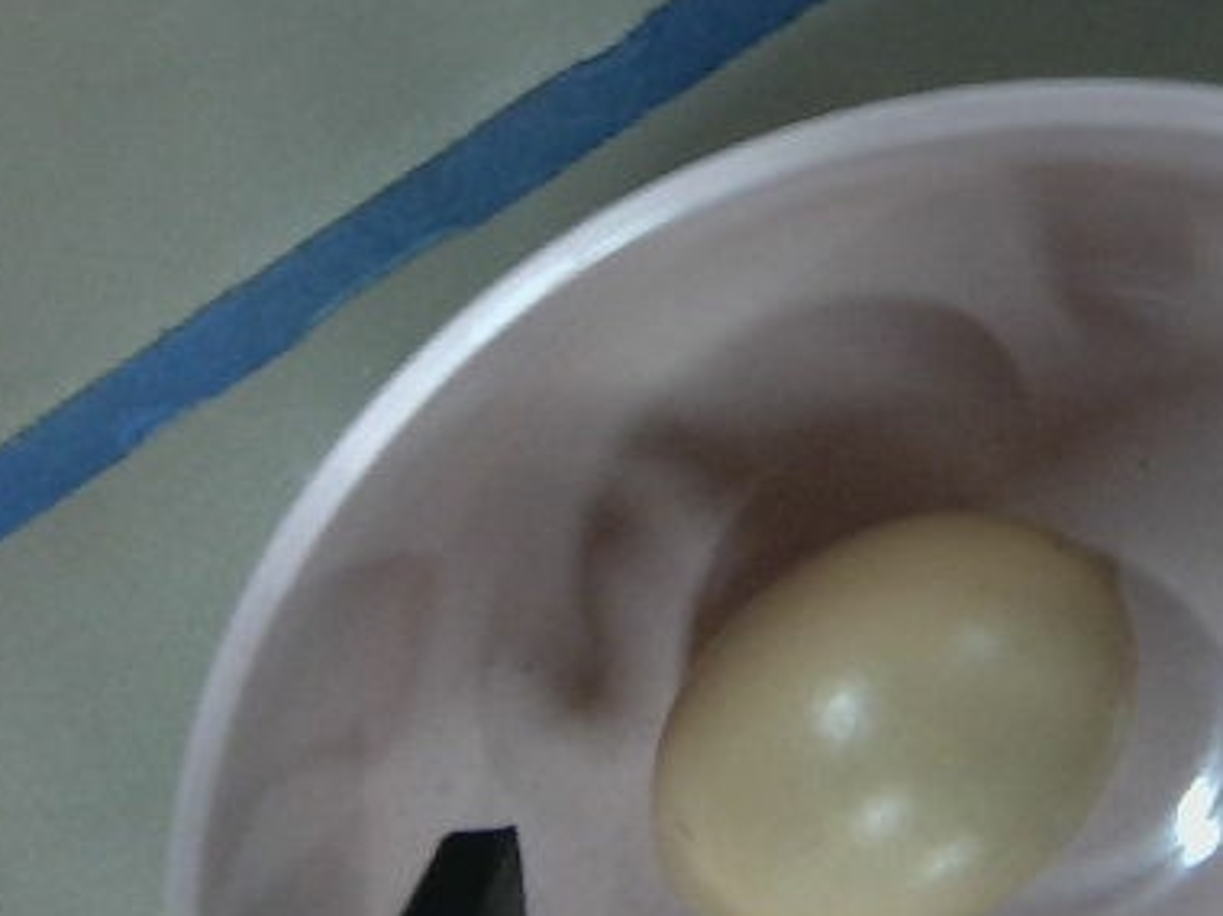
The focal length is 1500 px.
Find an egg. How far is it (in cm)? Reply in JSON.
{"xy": [889, 743], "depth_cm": 15.5}
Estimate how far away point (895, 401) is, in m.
0.18
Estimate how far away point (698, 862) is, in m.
0.16
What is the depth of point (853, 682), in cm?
15.6
